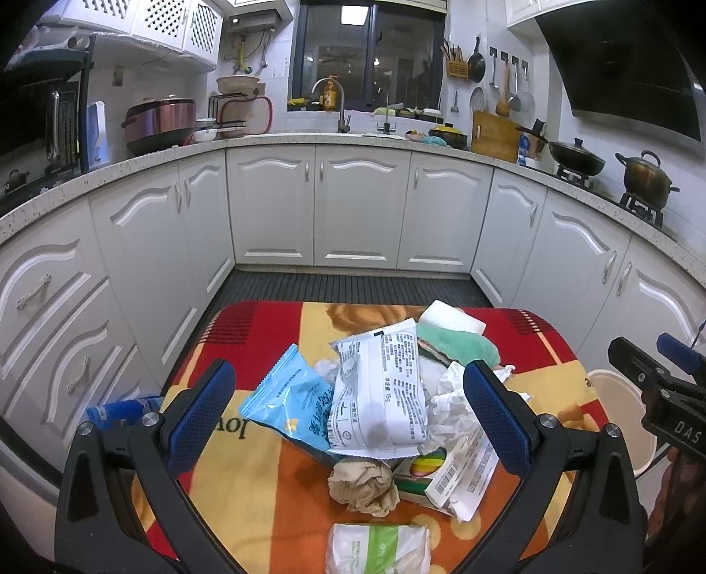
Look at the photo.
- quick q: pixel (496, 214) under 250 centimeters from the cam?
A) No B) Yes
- B
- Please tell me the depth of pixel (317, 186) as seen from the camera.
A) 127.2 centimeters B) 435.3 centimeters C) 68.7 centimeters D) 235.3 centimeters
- A
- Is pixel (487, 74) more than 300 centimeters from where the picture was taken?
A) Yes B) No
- B
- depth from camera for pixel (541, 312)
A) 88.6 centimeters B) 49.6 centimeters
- A
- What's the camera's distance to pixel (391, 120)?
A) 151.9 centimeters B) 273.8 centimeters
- A
